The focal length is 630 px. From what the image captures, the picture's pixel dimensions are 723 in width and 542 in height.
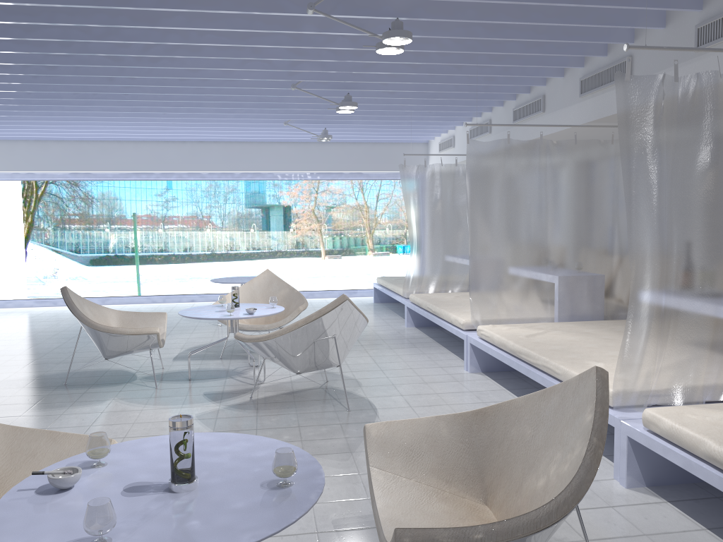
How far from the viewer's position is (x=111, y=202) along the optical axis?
11.0 meters

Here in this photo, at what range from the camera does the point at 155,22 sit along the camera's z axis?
3.92 metres

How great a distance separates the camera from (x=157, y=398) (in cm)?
440

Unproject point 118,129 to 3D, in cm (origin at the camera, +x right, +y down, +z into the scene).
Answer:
(-319, -186, 823)

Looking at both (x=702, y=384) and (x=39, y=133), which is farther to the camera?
(x=39, y=133)

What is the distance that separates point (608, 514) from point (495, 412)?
783mm

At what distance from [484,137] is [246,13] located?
409 centimetres

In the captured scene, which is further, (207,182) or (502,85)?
(207,182)

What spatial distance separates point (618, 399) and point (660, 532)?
25.0 inches

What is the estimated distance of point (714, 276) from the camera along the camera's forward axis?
2.87 m

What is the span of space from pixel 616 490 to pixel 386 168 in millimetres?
7580

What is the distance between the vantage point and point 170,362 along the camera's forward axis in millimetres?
5532

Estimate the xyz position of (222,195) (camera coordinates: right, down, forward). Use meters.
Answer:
(-2.51, -1.37, 11.27)

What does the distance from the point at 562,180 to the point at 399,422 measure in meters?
3.33

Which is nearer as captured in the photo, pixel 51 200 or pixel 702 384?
pixel 702 384

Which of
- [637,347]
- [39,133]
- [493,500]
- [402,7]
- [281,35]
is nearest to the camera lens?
[493,500]

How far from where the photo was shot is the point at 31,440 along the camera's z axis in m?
2.24

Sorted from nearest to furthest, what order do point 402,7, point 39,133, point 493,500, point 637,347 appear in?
point 493,500 < point 637,347 < point 402,7 < point 39,133

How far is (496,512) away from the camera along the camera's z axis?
2069 millimetres

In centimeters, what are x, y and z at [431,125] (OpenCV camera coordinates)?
(91, -190, 815)

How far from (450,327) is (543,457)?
3503mm

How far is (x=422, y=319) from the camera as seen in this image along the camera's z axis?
7206 millimetres

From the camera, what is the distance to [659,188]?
2764 millimetres
